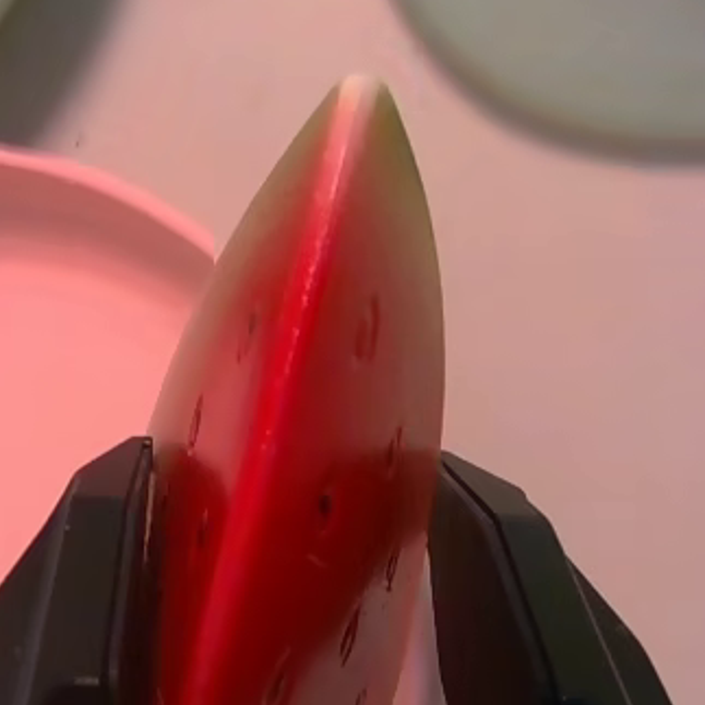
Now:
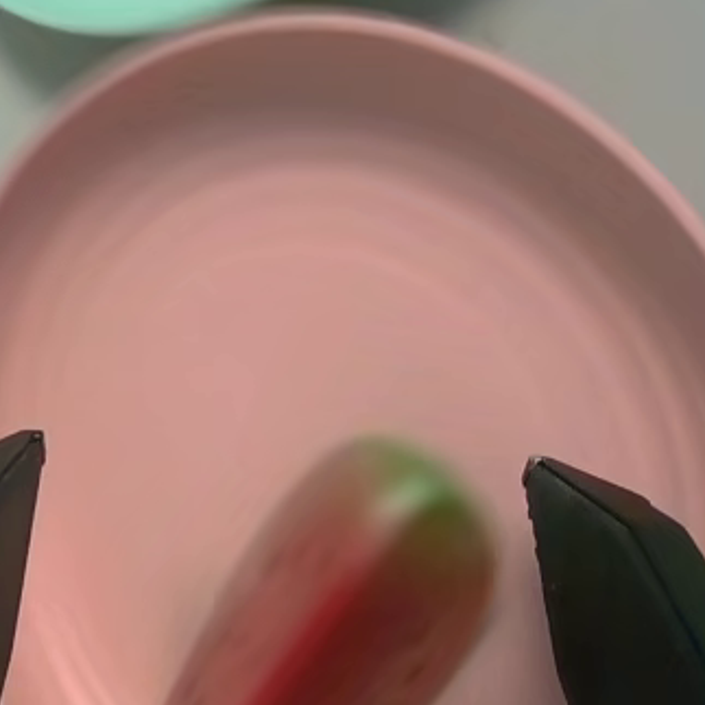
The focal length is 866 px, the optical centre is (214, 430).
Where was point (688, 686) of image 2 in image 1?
on the gripper
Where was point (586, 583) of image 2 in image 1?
on the gripper
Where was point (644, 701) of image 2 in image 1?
on the gripper
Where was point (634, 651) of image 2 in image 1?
on the gripper
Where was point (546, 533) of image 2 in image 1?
on the gripper
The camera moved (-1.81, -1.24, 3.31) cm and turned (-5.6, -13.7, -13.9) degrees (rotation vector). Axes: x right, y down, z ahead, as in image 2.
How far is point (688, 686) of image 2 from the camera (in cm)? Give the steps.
Same point in image 1: it moves with the camera, so can't triangulate
Depth by eye ≈ 8.1 cm
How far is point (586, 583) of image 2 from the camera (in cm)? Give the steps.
Same point in image 1: it moves with the camera, so can't triangulate
Depth by eye ≈ 10.7 cm
